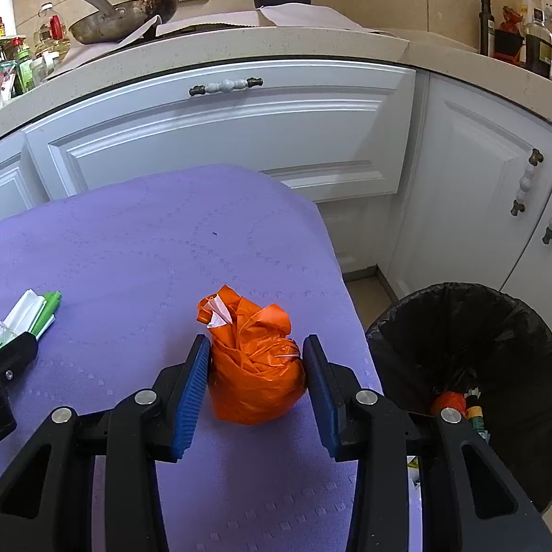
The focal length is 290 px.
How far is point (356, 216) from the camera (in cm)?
72.9
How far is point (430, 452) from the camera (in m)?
0.06
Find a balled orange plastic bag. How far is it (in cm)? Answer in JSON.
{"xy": [255, 380], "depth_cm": 9.8}
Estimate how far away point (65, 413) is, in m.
0.06
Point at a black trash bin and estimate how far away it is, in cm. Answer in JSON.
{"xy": [447, 329], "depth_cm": 27.9}
